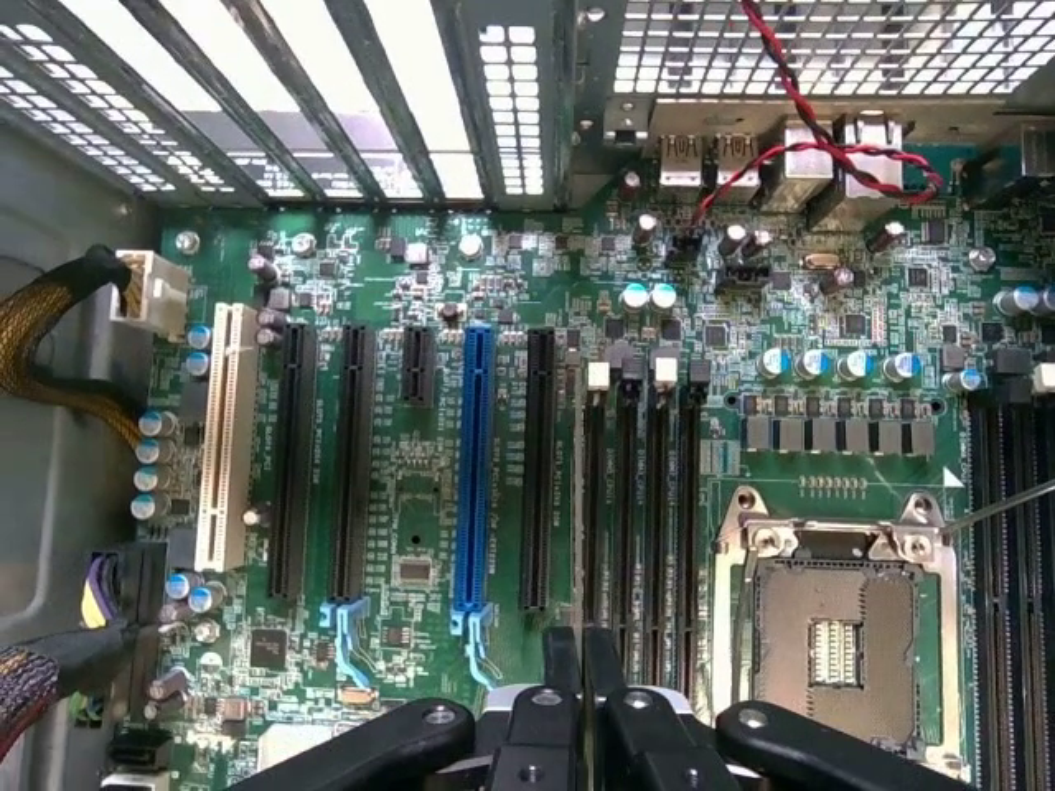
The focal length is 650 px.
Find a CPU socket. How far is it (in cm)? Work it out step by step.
Location: (831, 635)
Opposite edges: (714, 626), (958, 635)
Size in the image = sqrt((958 - 714)**2 + (635 - 626)**2) = 244 px
Actual size ~ 7.7 cm
Depth = focal length * actual size / size in the image = 650 * 7.7 / 244 = 20.5 cm
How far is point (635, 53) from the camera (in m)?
0.169
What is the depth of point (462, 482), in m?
0.210
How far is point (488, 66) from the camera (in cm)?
14.3
